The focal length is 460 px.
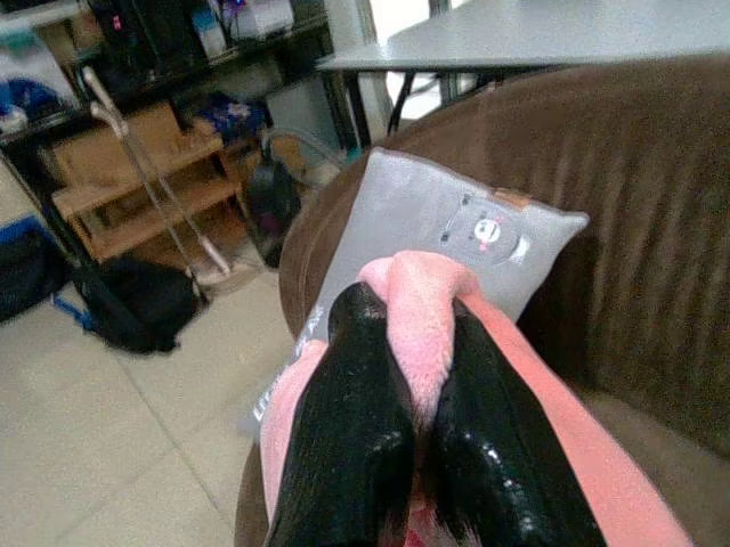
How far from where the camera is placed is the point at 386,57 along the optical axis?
95.1 cm

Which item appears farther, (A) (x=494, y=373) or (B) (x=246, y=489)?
(B) (x=246, y=489)

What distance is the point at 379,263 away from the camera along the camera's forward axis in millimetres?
89

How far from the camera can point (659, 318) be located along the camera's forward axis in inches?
19.05

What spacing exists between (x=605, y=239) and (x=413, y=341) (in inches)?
20.24

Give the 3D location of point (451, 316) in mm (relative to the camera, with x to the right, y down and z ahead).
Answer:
(13, 7, 73)

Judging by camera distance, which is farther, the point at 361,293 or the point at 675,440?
the point at 675,440

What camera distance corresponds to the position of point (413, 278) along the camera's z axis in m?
0.078

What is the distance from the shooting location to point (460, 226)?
496mm

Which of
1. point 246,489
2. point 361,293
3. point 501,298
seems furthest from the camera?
point 246,489

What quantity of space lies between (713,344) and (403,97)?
0.822 meters

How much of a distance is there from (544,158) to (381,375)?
551 millimetres

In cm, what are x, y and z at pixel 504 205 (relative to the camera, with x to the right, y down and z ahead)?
(15.3, -7.2, 51.0)

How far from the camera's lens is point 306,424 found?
0.061m

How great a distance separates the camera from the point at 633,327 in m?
0.506

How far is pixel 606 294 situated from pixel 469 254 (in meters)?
0.172

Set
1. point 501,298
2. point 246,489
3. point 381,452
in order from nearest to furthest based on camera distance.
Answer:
point 381,452
point 501,298
point 246,489

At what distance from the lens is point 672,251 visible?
467 millimetres

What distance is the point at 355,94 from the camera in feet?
3.493

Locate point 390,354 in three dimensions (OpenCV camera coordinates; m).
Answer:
(0.004, 0.012, 0.067)

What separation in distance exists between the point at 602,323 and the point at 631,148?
0.640 ft

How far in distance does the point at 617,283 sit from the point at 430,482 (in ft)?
1.699

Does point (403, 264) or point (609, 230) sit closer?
point (403, 264)
